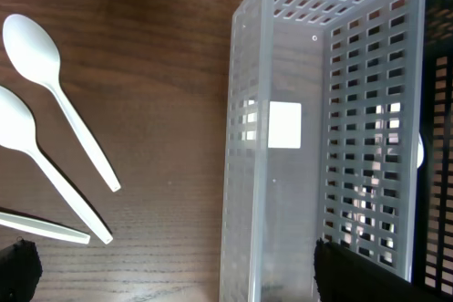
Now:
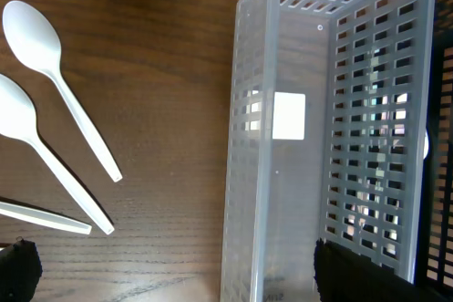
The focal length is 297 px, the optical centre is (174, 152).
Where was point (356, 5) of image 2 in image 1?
[349, 16]
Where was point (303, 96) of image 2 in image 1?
[298, 105]
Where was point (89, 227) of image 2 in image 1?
[88, 237]
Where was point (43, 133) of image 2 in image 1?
[42, 144]
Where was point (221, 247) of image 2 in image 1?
[220, 256]
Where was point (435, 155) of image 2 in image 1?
[430, 163]
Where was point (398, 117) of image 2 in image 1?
[392, 126]
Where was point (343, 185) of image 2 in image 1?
[339, 193]
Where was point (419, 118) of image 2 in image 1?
[412, 127]
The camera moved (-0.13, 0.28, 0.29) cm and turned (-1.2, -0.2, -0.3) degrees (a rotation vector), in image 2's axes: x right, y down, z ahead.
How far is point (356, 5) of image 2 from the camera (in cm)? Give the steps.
In image 1: (349, 16)
Lens distortion: small
Without the rotation = (349, 16) rotated by (1.2, 0.2, 0.3) degrees = (353, 9)
Disparity in y = 9 - 5 = 4 px, too small to triangulate
Depth by eye: about 26.5 cm
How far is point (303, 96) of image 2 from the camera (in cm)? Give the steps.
In image 1: (298, 105)
Lens distortion: small
Without the rotation = (298, 105) rotated by (1.2, 0.2, 0.3) degrees = (300, 99)
Disparity in x = 300 - 303 = -3 px, too small to triangulate
Depth by eye: about 29.5 cm
